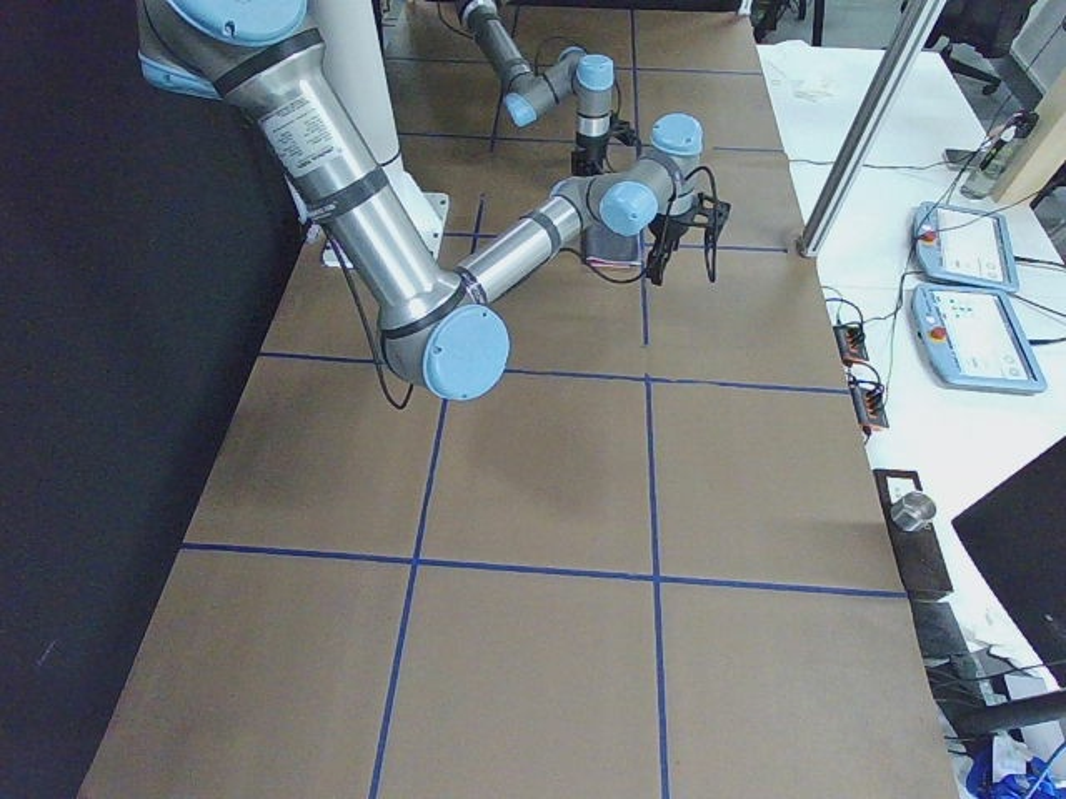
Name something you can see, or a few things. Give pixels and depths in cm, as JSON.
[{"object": "aluminium frame post", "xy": [910, 30], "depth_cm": 102.5}, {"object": "metal cup", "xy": [910, 511], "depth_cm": 108.4}, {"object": "orange black connector box", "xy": [850, 337], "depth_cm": 138.1}, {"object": "black monitor", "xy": [1016, 535], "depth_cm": 88.3}, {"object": "black tray block", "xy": [918, 556], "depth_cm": 106.6}]
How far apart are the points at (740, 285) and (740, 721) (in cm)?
89.2
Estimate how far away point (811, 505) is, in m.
1.083
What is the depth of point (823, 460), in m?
1.133
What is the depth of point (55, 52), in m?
0.768
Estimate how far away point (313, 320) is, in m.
1.325
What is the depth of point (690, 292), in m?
1.383
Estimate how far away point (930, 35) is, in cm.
101.3
